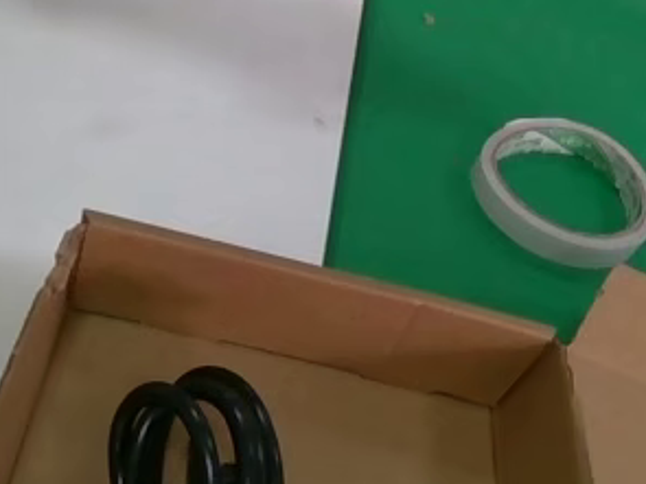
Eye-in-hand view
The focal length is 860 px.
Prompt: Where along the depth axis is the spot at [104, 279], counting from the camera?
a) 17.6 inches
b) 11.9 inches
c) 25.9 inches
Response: b

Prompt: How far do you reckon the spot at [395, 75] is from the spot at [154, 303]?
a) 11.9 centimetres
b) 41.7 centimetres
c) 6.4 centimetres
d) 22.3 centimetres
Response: d

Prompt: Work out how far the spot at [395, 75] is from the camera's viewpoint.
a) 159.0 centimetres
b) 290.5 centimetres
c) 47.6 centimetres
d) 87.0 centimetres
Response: c

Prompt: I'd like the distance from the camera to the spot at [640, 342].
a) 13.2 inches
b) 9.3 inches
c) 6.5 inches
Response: a

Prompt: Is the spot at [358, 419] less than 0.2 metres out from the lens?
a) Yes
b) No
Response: b

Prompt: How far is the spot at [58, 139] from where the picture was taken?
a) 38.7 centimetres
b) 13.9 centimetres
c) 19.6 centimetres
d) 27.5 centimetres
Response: a

